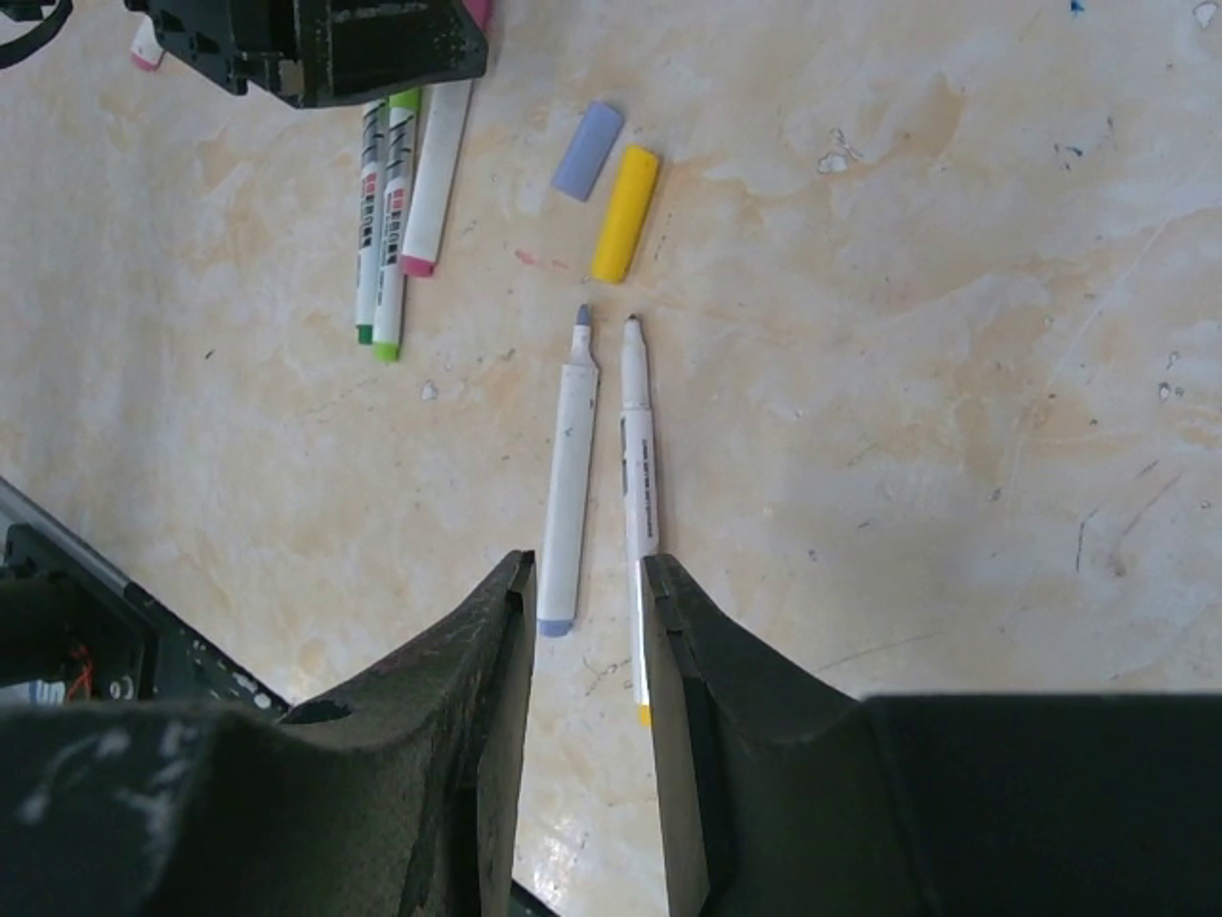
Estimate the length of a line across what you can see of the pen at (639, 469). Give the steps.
Actual size ≈ 13.1 cm
Opposite edges: (633, 316), (649, 724)
Size in the image = √((649 − 633)² + (724 − 316)²) = 408 px
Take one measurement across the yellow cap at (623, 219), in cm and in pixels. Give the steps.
Actual size ≈ 4.2 cm
Opposite edges: (605, 282), (645, 150)
Size in the image = √((645 − 605)² + (282 − 150)²) = 138 px
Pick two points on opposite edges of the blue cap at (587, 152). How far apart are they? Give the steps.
Actual size ≈ 3.0 cm
Opposite edges: (567, 193), (610, 108)
Size in the image = √((610 − 567)² + (193 − 108)²) = 95 px
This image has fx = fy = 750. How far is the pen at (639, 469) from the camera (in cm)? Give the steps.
Distance = focal length × actual size / size in the image = 750 × 13.1 / 408 = 24.1 cm
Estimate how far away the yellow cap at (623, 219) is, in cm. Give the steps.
Distance = focal length × actual size / size in the image = 750 × 4.2 / 138 = 22.8 cm
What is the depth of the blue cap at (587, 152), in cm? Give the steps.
Distance = focal length × actual size / size in the image = 750 × 3.0 / 95 = 23.7 cm
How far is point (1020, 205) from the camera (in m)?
0.18
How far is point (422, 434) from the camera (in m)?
0.30
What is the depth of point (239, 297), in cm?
37.1
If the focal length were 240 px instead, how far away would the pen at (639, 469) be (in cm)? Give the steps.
Distance = focal length × actual size / size in the image = 240 × 13.1 / 408 = 7.7 cm
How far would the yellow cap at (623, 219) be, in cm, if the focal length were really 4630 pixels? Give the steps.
Distance = focal length × actual size / size in the image = 4630 × 4.2 / 138 = 140.9 cm
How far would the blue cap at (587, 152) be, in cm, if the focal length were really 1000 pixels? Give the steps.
Distance = focal length × actual size / size in the image = 1000 × 3.0 / 95 = 31.6 cm
